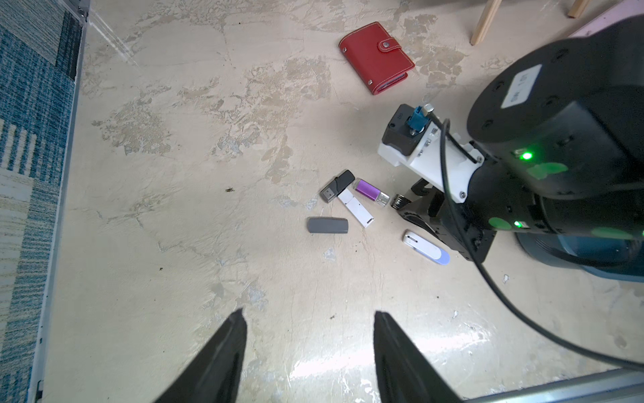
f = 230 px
Operator: On which side, left or right, of the fingers is the white-and-lavender drive? Reply in plain English.
Robot: For the white-and-lavender drive, it's right.
Operator: I'd like the distance from the camera to the white-and-lavender drive. Reply in plain English.
Robot: Its depth is about 12 inches.
